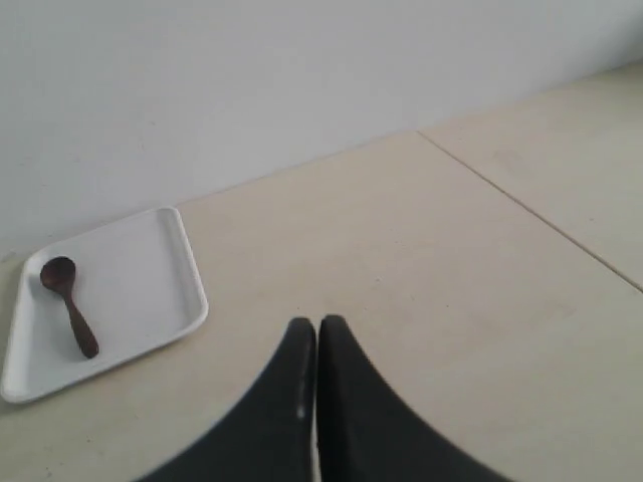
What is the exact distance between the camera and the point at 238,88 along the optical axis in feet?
2.06

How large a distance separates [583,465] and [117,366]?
38.2 centimetres

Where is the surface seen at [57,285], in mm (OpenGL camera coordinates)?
(-297, -74, -567)

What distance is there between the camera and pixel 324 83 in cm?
66.3

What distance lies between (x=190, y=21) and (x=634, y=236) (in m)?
0.52

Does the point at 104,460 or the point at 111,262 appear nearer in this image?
the point at 104,460

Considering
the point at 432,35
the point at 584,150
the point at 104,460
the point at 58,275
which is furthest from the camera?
the point at 432,35

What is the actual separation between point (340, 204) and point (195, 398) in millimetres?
298

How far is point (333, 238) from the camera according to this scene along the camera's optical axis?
56.8 cm

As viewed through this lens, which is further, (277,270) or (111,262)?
(111,262)

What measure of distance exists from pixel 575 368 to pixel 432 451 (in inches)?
14.56

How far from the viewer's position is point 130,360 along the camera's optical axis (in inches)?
18.40

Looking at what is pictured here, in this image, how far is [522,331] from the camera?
41.5 centimetres

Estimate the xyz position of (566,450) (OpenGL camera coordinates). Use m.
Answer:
(0.163, -0.152, -0.330)

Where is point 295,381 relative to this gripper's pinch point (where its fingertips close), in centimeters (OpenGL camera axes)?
(-0.4, 0.4, 3.4)

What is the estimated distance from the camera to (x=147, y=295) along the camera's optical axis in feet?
1.77

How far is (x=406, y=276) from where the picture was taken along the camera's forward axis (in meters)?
0.49

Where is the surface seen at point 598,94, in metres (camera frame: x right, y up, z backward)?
(0.418, 0.188, -0.750)

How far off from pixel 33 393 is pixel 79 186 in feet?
0.92

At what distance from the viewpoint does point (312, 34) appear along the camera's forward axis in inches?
24.38

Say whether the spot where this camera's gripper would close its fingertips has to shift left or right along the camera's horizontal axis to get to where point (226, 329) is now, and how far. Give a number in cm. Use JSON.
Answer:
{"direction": "left", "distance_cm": 8.9}

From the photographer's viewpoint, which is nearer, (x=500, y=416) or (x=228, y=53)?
(x=500, y=416)

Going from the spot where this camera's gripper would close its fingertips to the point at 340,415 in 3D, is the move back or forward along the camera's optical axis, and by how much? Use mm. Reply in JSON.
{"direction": "back", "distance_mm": 43}

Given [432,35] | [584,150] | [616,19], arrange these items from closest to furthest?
[584,150] < [432,35] < [616,19]

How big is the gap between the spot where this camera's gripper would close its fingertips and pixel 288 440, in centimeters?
5.2

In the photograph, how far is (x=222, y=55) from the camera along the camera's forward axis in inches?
23.60
